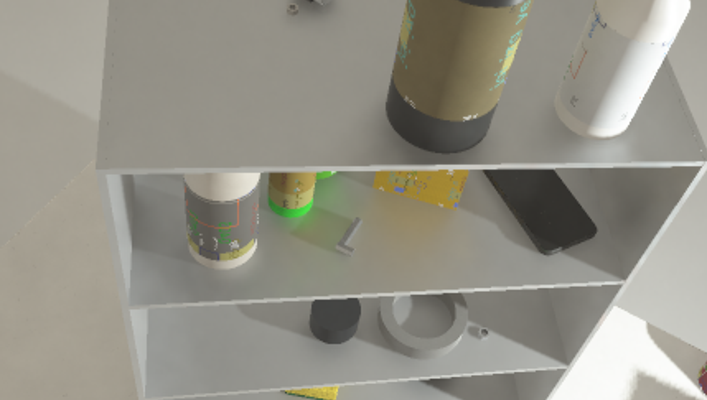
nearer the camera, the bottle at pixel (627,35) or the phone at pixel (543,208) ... the bottle
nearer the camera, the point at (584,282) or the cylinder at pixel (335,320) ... the point at (584,282)
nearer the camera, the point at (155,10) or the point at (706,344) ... the point at (155,10)
